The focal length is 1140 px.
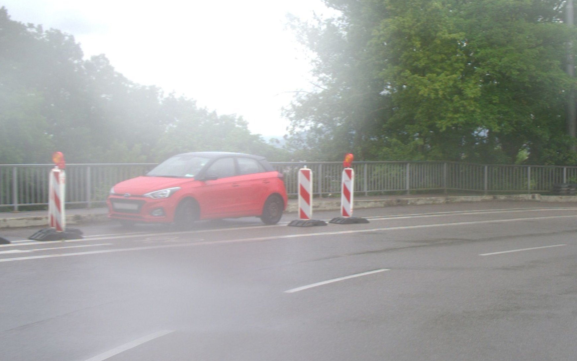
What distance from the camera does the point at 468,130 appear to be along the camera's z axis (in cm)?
3657

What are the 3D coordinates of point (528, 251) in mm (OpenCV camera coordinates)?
(3966, 1162, 18818)

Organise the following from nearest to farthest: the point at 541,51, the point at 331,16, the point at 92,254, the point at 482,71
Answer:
the point at 92,254 < the point at 541,51 < the point at 482,71 < the point at 331,16

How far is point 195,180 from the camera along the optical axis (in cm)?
2181

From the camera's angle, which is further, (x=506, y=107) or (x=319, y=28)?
(x=319, y=28)

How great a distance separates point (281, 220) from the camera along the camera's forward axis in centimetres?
2333

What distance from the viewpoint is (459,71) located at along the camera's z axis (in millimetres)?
34921

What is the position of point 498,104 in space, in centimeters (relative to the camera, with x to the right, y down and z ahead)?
(649, -234, 3512)

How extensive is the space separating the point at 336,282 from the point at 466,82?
72.3 feet

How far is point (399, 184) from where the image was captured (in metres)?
36.0

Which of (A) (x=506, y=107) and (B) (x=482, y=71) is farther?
(B) (x=482, y=71)

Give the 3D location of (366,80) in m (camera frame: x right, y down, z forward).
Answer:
(2.74, -3.53, 40.20)

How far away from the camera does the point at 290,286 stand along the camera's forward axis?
13362mm

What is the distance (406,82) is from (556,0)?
9151mm

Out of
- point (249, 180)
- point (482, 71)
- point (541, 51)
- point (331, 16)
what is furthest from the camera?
point (331, 16)

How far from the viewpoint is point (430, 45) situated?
113ft

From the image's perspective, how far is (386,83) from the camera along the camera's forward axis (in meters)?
39.7

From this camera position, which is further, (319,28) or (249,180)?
(319,28)

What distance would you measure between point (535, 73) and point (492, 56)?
4.64 ft

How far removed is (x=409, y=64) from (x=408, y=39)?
158 inches

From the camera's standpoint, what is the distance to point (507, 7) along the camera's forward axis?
35.1 meters

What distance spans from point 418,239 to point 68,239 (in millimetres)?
6276

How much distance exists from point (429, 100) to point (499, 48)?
2865 mm
